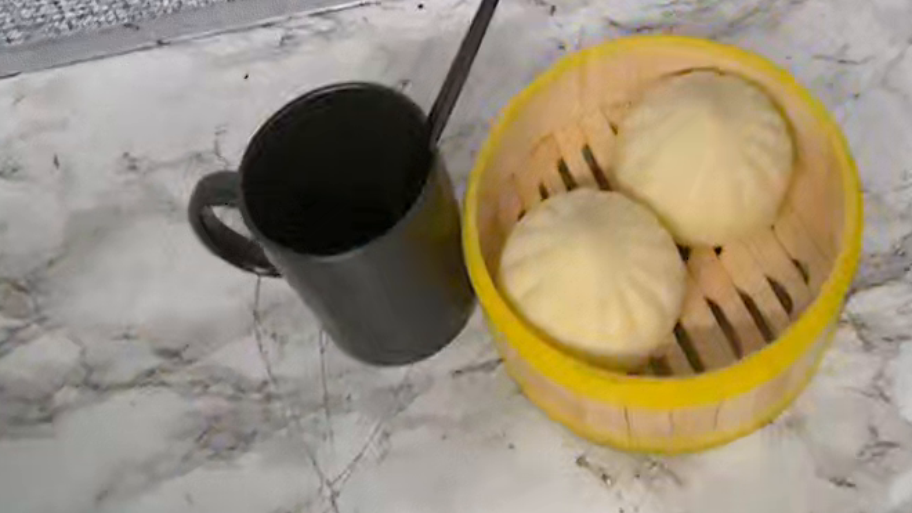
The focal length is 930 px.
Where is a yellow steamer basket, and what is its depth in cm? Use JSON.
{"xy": [662, 409], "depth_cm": 35.5}
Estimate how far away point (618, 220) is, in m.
0.372
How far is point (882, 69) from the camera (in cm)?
48.0
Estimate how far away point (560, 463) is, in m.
0.405
